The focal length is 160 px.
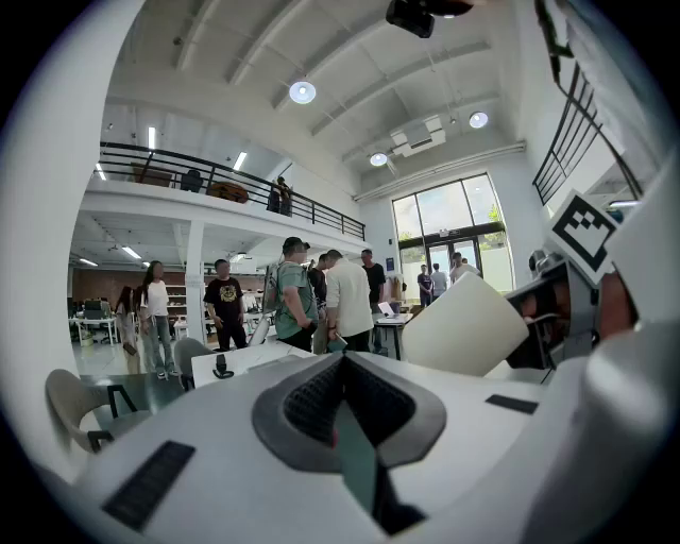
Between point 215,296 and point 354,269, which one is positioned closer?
point 354,269

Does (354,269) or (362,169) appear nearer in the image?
(354,269)

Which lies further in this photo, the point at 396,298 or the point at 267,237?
the point at 396,298

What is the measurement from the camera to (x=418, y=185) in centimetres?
489.6

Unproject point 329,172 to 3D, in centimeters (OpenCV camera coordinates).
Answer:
(-30.2, -347.1, 510.3)

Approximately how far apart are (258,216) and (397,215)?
15.798 feet

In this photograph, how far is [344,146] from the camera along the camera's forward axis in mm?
4813

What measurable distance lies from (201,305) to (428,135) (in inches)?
238.89

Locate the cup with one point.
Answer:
[462, 324]

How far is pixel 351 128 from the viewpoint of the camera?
4020 mm

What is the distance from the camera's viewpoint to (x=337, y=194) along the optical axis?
5.415 m

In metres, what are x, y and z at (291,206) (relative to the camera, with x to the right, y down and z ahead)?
(-1.198, -1.658, 3.851)

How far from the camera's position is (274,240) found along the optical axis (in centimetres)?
381.9

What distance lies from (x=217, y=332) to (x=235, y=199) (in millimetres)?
2808

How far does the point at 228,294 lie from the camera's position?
6.280 feet

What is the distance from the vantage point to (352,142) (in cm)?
466.9

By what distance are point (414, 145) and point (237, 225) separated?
15.301 ft

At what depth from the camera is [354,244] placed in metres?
5.251
